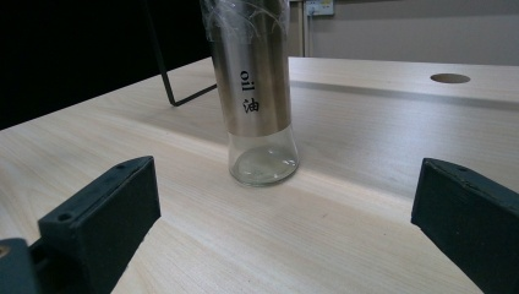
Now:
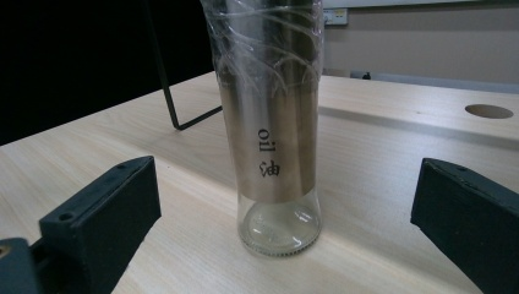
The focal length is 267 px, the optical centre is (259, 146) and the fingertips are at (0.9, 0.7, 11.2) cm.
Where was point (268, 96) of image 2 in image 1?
[246, 42]
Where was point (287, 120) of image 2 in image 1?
[262, 63]
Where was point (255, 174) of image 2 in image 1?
[240, 112]
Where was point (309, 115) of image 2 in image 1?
[280, 60]
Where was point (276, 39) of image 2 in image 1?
out of view
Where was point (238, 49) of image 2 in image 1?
[221, 6]
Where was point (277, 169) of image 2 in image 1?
[257, 105]
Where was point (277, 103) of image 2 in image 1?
[253, 49]
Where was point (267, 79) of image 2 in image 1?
[244, 29]
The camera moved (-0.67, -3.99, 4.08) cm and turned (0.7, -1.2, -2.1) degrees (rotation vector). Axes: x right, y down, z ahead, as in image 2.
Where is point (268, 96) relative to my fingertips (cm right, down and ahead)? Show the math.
Match in image 1: (246, 42)
Lens distortion: small
Without the rotation = (246, 42) rotated by (-0.7, 1.2, 2.1) degrees = (255, 46)
Shift in y = 46 − 96 = -50 px
Pixels from centre = 46 − 146 = -100 px
Depth = (focal length × move down − pixels from centre × move ahead) / shift = (267 × (-3.99) − (-100) × 4.08) / (-50) = (-1065.33 − (-408)) / (-50) = -657.33 / (-50) = 13.1 cm
Right of the camera = (x − centre x) × depth / focal length = (268 − 259) × 13.1 / 267 = 0.4 cm
Down from the camera = (y − centre y) × depth / focal length = (96 − 146) × 13.1 / 267 = -2.5 cm
Offset = (right, down, depth) − fingertips = (0.4, -2.5, 13.1) − (0.9, 0.7, 11.2) = (-0.5, -3.2, 1.9) cm
If I closed now, would that point be between the fingertips? no
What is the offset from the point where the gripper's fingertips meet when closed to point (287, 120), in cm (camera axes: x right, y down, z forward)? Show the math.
Match in image 1: (262, 63)
Lens distortion: small
Without the rotation = (262, 63) rotated by (-0.7, 1.2, 2.1) degrees = (271, 67)
Shift in y = 67 − 120 = -53 px
Pixels from centre = 67 − 146 = -79 px
Depth = (focal length × move down − pixels from centre × move ahead) / shift = (267 × (-3.99) − (-79) × 4.08) / (-53) = (-1065.33 − (-322.32)) / (-53) = -743.01 / (-53) = 14.0 cm
Right of the camera = (x − centre x) × depth / focal length = (287 − 259) × 14.0 / 267 = 1.5 cm
Down from the camera = (y − centre y) × depth / focal length = (120 − 146) × 14.0 / 267 = -1.4 cm
Offset = (right, down, depth) − fingertips = (1.5, -1.4, 14.0) − (0.9, 0.7, 11.2) = (0.6, -2.1, 2.8) cm
If I closed now, would that point be between the fingertips? no
